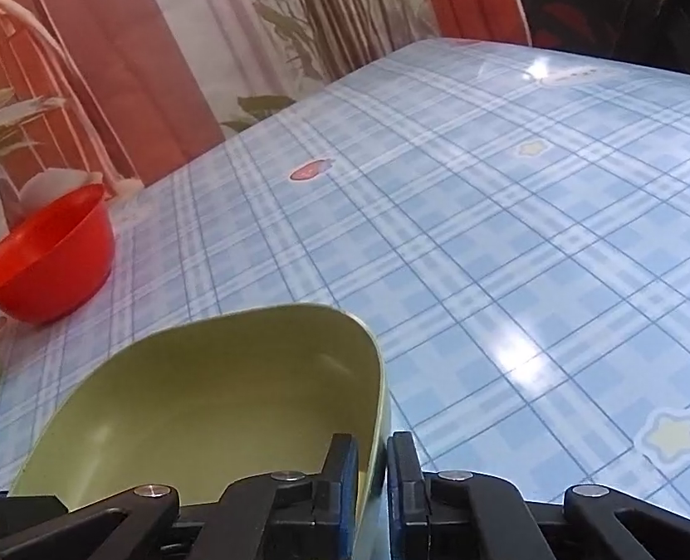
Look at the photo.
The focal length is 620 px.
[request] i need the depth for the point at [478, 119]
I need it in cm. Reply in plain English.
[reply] From where the picture was taken, the point at [478, 119] is about 35.8 cm away.
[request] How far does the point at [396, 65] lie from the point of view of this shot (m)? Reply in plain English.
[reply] The camera is separated from the point at [396, 65] by 0.517 m.
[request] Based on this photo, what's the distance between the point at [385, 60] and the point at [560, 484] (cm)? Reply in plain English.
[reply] The distance separating the point at [385, 60] and the point at [560, 484] is roughly 46.5 cm.
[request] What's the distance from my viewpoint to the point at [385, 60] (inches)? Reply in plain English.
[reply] In this image, the depth of the point at [385, 60] is roughly 21.4 in.
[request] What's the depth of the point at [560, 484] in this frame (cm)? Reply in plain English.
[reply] The camera is separated from the point at [560, 484] by 15.6 cm.
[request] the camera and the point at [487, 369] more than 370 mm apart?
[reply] Nope
